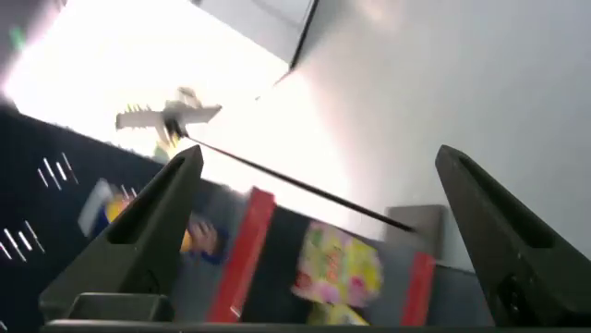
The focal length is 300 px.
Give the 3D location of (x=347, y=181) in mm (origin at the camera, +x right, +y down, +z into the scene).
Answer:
(321, 83, 1894)

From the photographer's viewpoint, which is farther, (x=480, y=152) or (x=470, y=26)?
(x=470, y=26)

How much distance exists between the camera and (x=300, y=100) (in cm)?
258.5

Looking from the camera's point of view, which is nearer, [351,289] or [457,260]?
[351,289]

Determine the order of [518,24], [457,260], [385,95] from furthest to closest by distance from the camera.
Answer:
[385,95] > [518,24] > [457,260]

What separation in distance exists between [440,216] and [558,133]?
48.3 centimetres

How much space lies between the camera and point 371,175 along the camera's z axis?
68.51 inches

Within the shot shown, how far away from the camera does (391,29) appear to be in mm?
2201

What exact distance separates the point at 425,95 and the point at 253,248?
1506mm

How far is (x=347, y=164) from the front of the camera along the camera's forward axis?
6.464 ft

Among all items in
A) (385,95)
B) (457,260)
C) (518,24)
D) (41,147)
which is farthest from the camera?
(385,95)

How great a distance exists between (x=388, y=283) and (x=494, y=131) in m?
0.894

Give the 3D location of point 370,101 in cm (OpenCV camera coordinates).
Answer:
(50.5, -45.3, 206.0)

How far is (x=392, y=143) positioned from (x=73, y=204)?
148.4 cm

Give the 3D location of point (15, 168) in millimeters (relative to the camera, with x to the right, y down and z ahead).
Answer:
(-568, 0, 613)

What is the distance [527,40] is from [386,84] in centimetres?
79.8

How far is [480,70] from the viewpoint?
4.696ft

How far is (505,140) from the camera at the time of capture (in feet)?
3.899

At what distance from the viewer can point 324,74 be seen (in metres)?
2.695

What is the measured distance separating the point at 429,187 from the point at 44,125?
4.535 ft

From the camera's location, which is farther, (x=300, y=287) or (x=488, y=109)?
(x=488, y=109)

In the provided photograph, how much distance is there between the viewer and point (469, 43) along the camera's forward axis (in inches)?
61.73

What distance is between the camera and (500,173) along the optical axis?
114.1 centimetres
